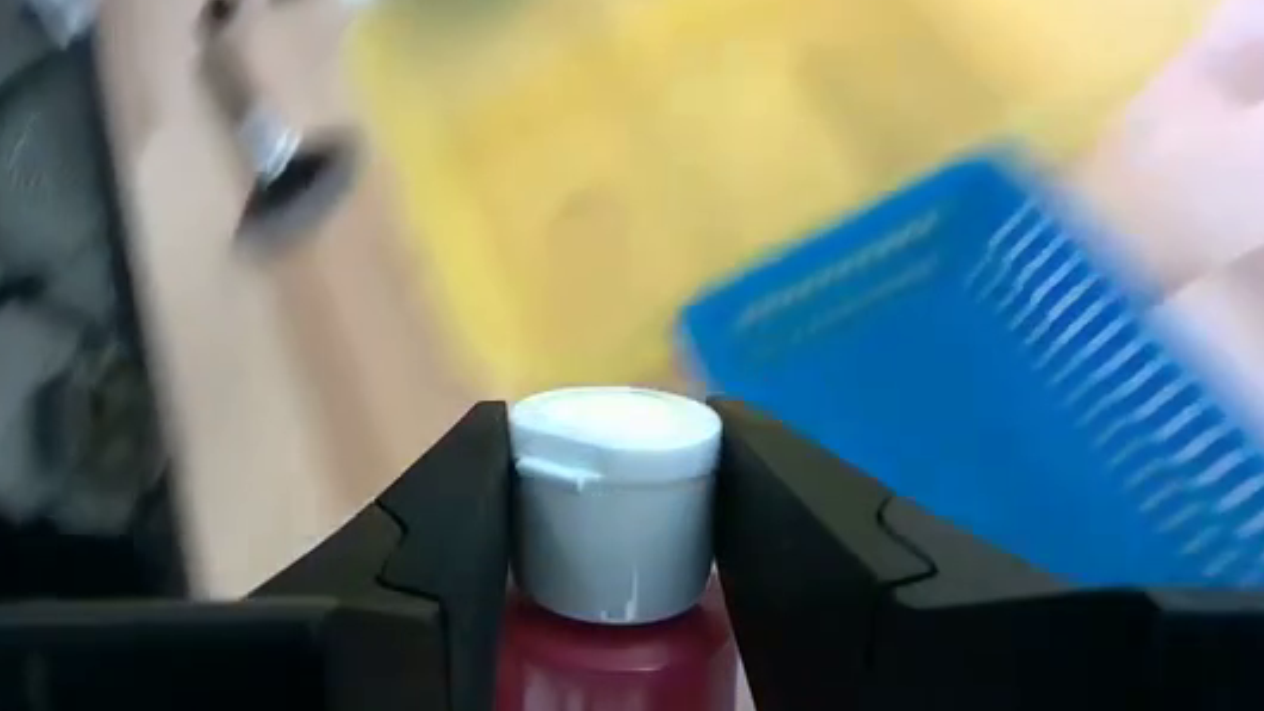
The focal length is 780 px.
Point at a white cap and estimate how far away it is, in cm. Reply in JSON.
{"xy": [614, 444], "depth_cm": 8.8}
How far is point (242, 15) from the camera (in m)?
0.46
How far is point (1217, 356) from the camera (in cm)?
24.4
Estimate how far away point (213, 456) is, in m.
0.34
